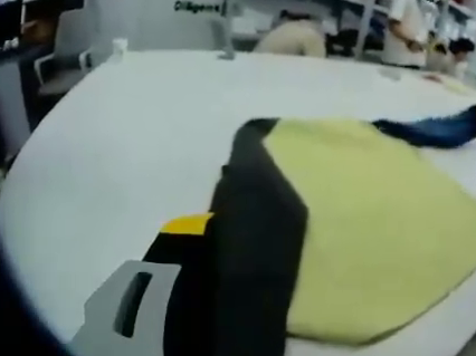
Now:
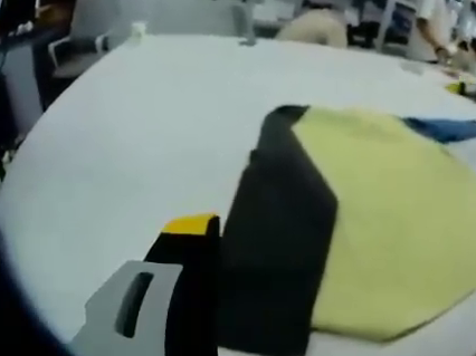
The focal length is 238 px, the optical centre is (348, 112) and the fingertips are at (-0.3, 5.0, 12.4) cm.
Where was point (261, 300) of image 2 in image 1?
[238, 306]
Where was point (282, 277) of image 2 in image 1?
[257, 284]
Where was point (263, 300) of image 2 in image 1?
[240, 307]
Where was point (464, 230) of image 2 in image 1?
[439, 233]
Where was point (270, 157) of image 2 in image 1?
[241, 171]
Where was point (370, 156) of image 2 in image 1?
[342, 164]
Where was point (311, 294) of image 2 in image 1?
[285, 300]
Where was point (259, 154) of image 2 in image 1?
[231, 169]
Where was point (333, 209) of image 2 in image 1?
[304, 218]
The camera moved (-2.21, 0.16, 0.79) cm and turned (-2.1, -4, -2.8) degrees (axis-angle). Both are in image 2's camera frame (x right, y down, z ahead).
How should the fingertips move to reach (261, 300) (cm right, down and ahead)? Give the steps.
In image 1: (238, 306)
Lens distortion: too large to triangulate
Depth ~ 14.0 cm
Right of the camera ~ -7.2 cm
Down from the camera ~ 15.4 cm
From the fingertips = (right, down, depth) - fingertips = (-7.2, 15.4, 14.0) - (-0.3, 5.0, 12.4) = (-6.9, 10.4, 1.6) cm
Between the fingers? no
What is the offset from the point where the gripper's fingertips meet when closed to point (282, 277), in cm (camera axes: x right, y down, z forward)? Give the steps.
In image 1: (257, 284)
Lens distortion: too large to triangulate
Depth ~ 16.6 cm
Right of the camera ~ -5.8 cm
Down from the camera ~ 14.5 cm
From the fingertips = (right, down, depth) - fingertips = (-5.8, 14.5, 16.6) - (-0.3, 5.0, 12.4) = (-5.5, 9.5, 4.2) cm
Between the fingers? no
